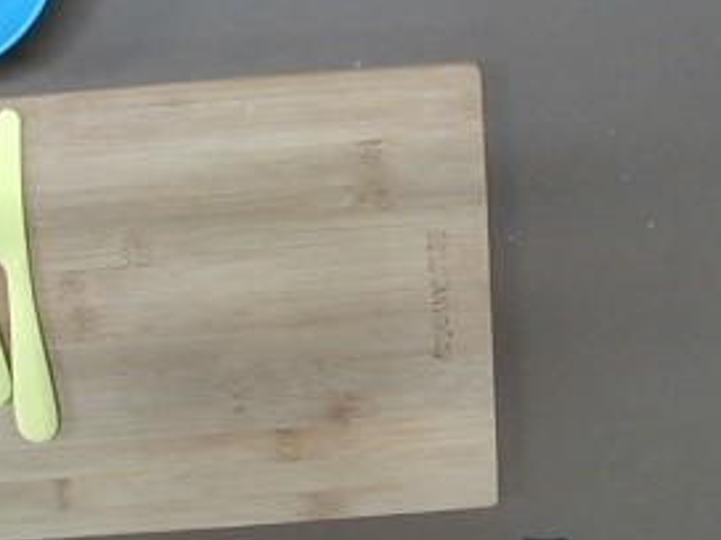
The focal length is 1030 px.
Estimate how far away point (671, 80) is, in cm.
52.6
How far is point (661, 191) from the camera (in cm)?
53.5
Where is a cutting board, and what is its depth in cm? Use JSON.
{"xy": [261, 250], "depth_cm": 52.4}
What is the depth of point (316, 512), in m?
0.548
